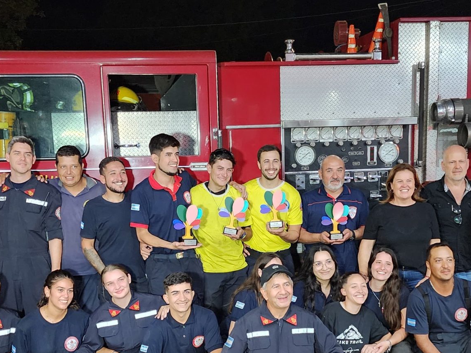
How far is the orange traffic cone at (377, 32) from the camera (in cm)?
533.6
